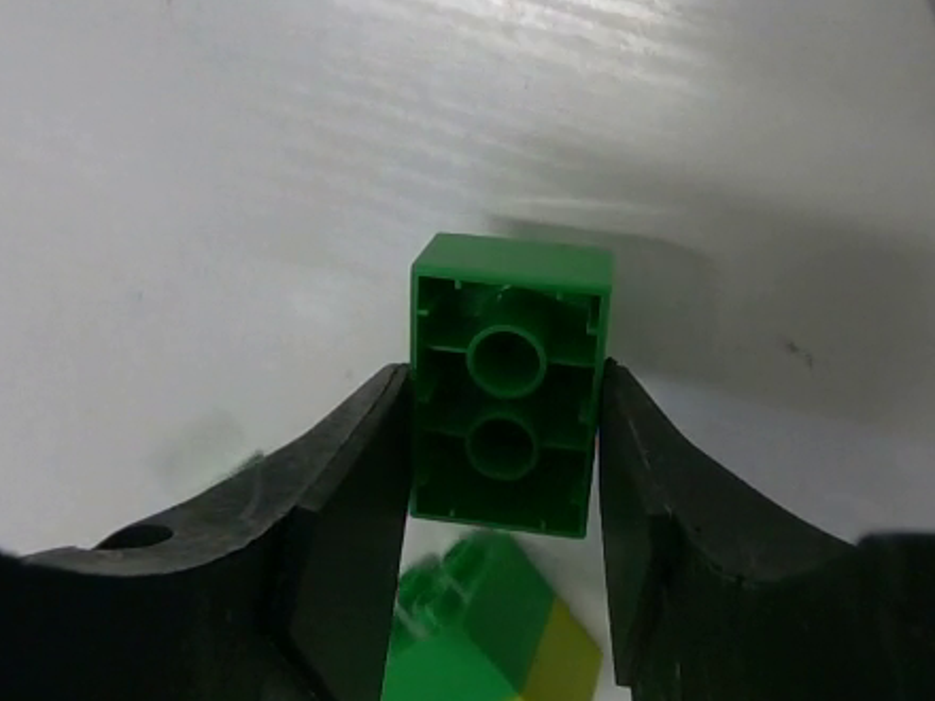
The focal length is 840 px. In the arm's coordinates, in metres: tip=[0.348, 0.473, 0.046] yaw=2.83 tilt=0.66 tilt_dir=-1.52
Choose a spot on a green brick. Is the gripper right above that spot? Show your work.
Green brick: at (506, 311)
Going straight down, the gripper lands at: (504, 385)
Offset right in the picture ≈ 0.005 m
Offset up in the picture ≈ 0.018 m
Picture right, in the arm's axes = (cos(yaw), sin(yaw)) = (cos(2.83), sin(2.83)) = (-0.952, 0.307)
Picture up, in the arm's axes = (-sin(yaw), cos(yaw)) = (-0.307, -0.952)
Move = offset right × picture right + offset up × picture up = 0.005 × (-0.952, 0.307) + 0.018 × (-0.307, -0.952) = (-0.010, -0.016) m
New position = tip + move = (0.348, 0.473) + (-0.010, -0.016) = (0.338, 0.457) m
Length of the move = √((-0.010)² + (-0.016)²) = 0.019 m
Lined up (within 0.02 m)? 0.019 < 0.02, so yes
